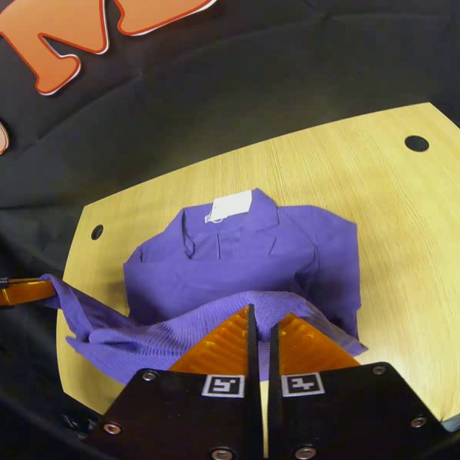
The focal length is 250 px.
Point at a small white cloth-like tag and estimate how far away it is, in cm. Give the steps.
Pixel: (233, 204)
Endpoints: (209, 213), (251, 199)
Apparent span = √((251 - 209)² + (213 - 199)²) = 44 px
Physical span ≈ 9.1 cm
Depth = focal length × physical span / apparent span = 250 × 9.1 / 44 = 51.7 cm
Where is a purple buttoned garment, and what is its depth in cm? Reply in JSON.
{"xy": [271, 260], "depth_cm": 38.7}
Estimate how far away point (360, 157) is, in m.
0.466
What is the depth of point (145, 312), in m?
0.382
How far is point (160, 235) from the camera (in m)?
0.497
